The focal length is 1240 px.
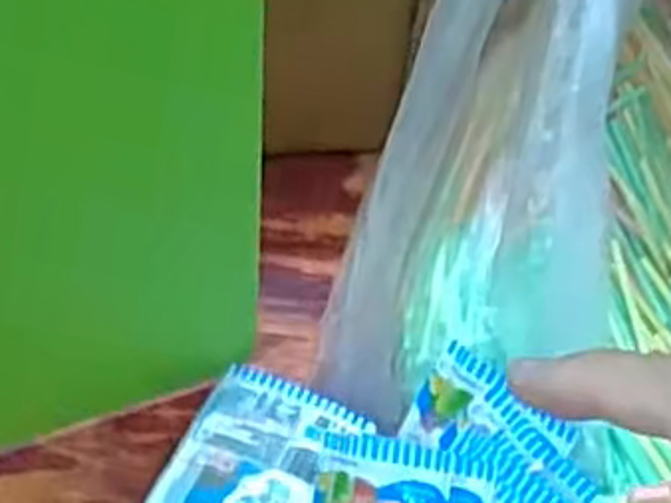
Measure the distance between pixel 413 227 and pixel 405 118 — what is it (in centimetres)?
4.6

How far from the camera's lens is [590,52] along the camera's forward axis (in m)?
0.454

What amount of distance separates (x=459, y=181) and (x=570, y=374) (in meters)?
0.245

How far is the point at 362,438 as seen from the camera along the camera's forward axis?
0.527 metres

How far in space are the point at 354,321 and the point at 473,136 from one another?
9.8 cm

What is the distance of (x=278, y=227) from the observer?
2.069 feet

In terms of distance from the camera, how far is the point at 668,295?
0.506m

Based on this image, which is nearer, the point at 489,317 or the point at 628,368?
the point at 628,368

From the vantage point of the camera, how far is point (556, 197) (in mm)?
464

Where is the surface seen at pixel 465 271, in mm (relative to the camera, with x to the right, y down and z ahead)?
(53, 8, 507)

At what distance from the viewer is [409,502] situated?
45.9cm

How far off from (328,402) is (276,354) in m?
0.053

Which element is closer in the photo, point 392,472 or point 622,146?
point 392,472

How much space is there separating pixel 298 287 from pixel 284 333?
2.8 centimetres

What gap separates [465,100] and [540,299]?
8.4 centimetres

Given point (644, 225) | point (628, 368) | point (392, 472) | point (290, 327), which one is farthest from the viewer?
point (290, 327)

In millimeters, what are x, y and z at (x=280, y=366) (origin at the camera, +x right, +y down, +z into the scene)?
(-26, 54, 578)

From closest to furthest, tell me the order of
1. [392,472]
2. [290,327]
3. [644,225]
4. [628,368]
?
[628,368] → [392,472] → [644,225] → [290,327]

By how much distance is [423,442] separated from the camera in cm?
49.7

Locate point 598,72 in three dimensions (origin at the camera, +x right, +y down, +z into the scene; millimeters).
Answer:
(97, -66, 455)

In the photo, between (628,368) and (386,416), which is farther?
(386,416)

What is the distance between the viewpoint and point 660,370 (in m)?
0.250

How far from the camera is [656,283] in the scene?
1.661 feet
